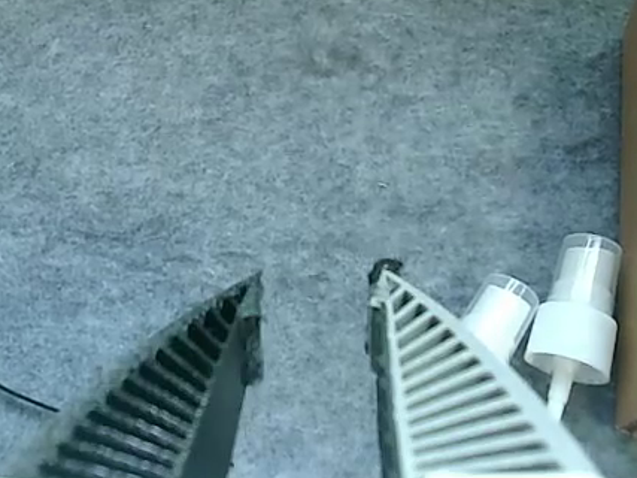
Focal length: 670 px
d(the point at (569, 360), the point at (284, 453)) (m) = 0.09
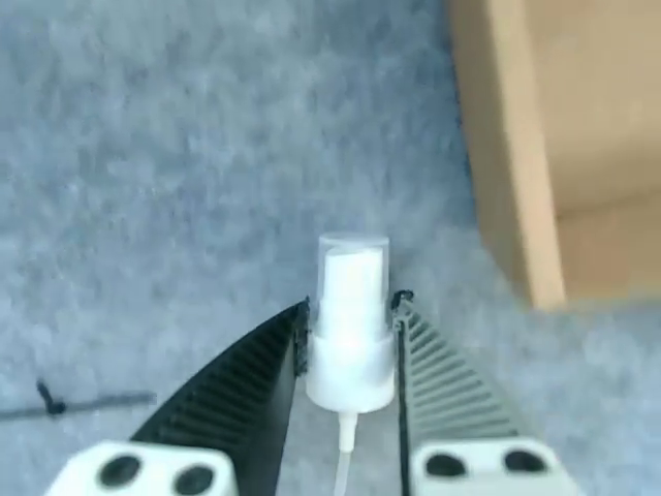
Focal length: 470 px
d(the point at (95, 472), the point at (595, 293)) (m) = 0.09
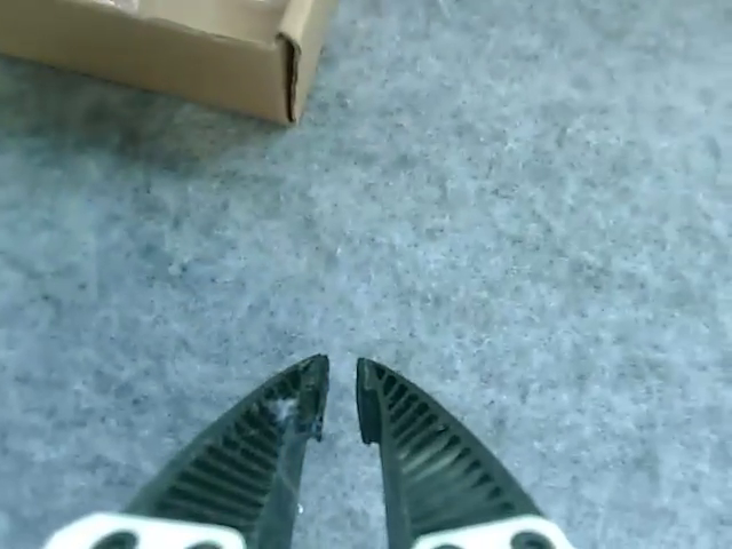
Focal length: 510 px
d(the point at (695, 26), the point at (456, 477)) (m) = 0.20
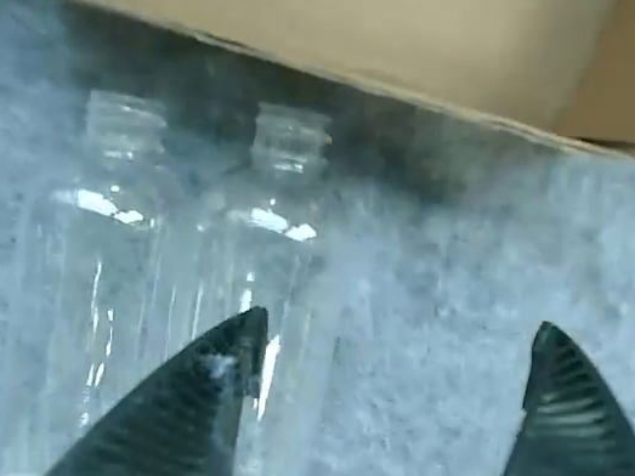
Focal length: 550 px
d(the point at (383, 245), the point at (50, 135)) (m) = 0.10
